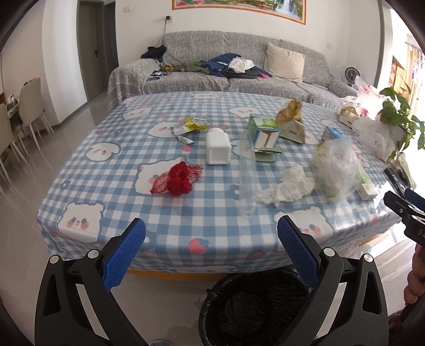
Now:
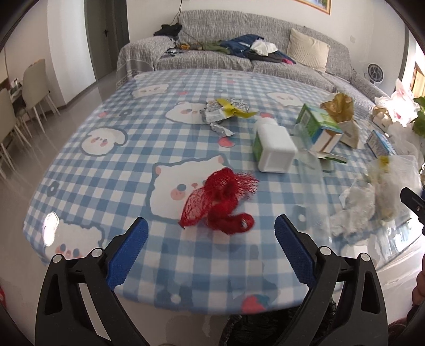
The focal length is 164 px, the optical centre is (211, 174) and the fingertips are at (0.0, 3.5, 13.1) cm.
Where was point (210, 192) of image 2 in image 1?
[171, 176]
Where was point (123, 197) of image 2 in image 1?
[118, 184]
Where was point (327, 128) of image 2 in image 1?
[264, 129]
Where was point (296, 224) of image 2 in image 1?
[231, 196]
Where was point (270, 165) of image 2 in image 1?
[213, 158]
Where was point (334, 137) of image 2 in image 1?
[271, 135]
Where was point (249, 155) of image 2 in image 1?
[203, 155]
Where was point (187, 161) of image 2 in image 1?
[160, 161]
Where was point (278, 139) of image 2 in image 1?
[216, 140]
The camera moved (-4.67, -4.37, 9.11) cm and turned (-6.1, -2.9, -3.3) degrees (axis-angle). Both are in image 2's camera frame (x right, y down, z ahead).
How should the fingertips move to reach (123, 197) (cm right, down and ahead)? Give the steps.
Match in image 1: (118, 184)
Lens distortion: significant, but it mostly cancels in the depth
Corrected for the turn = (118, 184) rotated by (6.1, 2.9, 3.3) degrees = (129, 161)
Shift in y = 161 - 197 = -36 px
Pixels from centre = 161 - 174 = -13 px
Depth = (focal length × move down - pixels from centre × move ahead) / shift = (164 × (-4.37) - (-13) × 9.11) / (-36) = (-716.68 - (-118.43)) / (-36) = -598.25 / (-36) = 16.6 cm
Right of the camera ≈ -10.0 cm
Down from the camera ≈ 2.5 cm
From the fingertips = (right, down, depth) - fingertips = (-10.0, 2.5, 16.6) - (0.0, 3.5, 13.1) = (-10.0, -1.0, 3.5) cm
If I closed now, would that point be between the fingertips? no
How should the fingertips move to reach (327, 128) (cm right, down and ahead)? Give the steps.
Match in image 1: (264, 129)
Lens distortion: too large to triangulate
Estimated depth ≈ 18.4 cm
Right of the camera ≈ 16.7 cm
Down from the camera ≈ -6.6 cm
From the fingertips = (right, down, depth) - fingertips = (16.7, -6.6, 18.4) - (0.0, 3.5, 13.1) = (16.7, -10.1, 5.3) cm
If I closed now, would that point be between the fingertips? no
